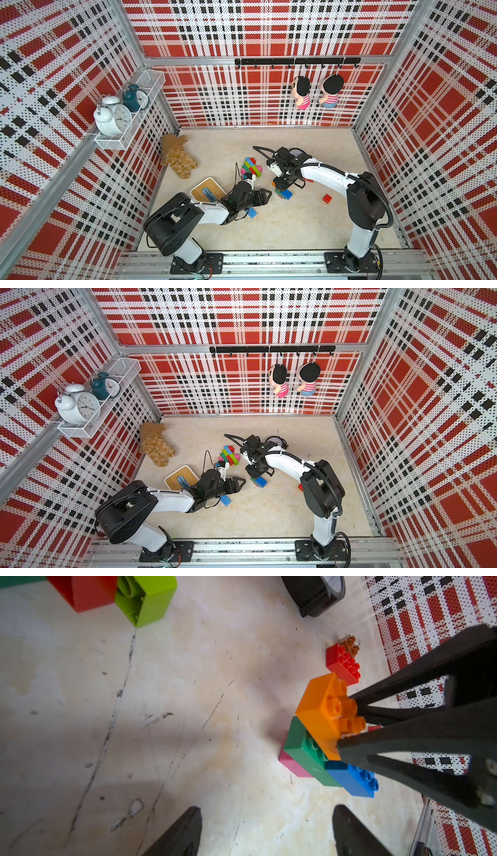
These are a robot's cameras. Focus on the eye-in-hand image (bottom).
Checking alignment with the green brick at (302, 744): does the arm go left or right? Answer in a sentence.
Answer:
For alignment with the green brick at (302, 744), the direction of travel is right.
Left or right of the gripper: the pink brick at (292, 767)? Answer in a sentence.
Answer:
Compared with the jaws, the pink brick at (292, 767) is off to the right.
Would the green brick at (302, 744) remain out ahead of the end effector after it moves 1 inch forward? Return a boolean.
Answer:
true
Robot self-check: advance 2 inches in gripper direction; still short of the pink brick at (292, 767)? Return a boolean.
Answer:
true
